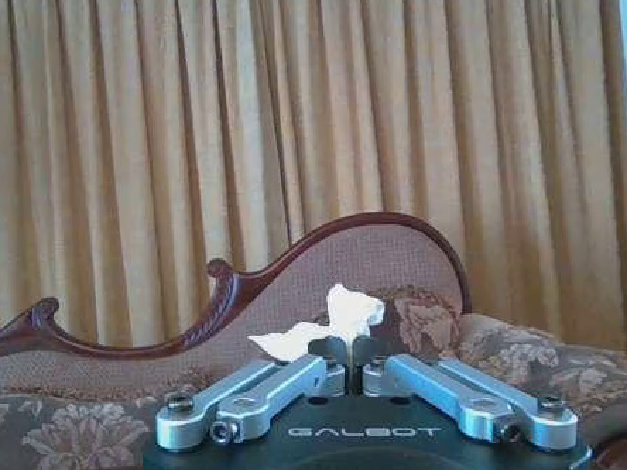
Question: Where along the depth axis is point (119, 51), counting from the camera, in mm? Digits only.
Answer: 2288

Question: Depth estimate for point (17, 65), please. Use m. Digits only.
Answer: 2.273

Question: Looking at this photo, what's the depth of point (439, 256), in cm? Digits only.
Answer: 180.3

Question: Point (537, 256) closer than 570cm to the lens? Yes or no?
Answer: Yes.

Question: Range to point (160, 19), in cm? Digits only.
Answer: 230.0

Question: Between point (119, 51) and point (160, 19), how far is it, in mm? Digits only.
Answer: 219

